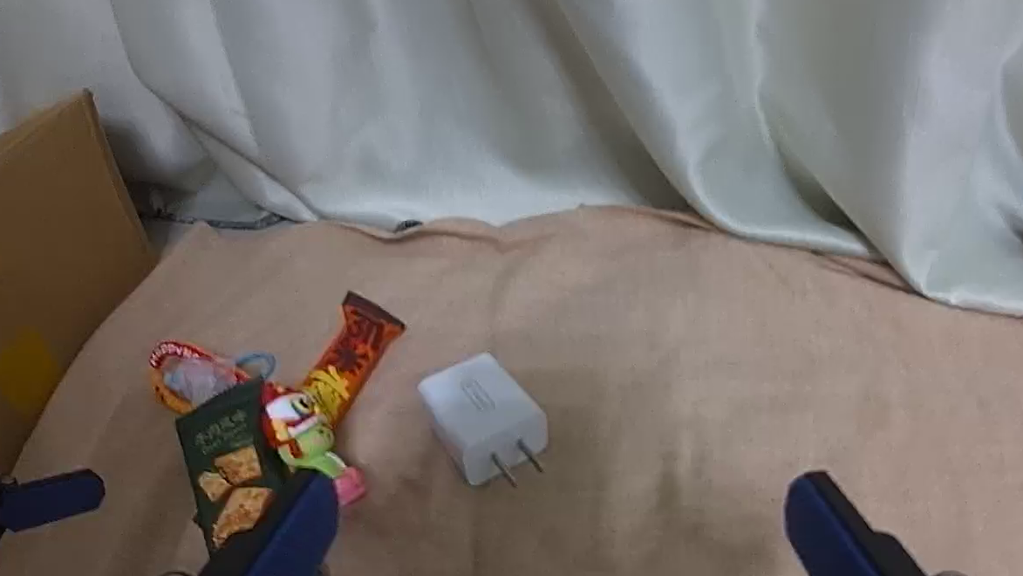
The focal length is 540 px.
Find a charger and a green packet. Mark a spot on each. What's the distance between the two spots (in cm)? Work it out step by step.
Charger: at (489, 424), depth ≈ 20.6 cm
Green packet: at (237, 475), depth ≈ 17.8 cm
Gap in the image plane ≈ 10.3 cm
Depth gap = 20.6 - 17.8 = 2.8 cm
Total distance = √(gap in the image plane² + depth gap²) = √(10.3² + 2.8²) = 10.7 cm
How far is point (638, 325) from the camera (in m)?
0.273
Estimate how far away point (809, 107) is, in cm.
27.3
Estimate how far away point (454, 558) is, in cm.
18.7
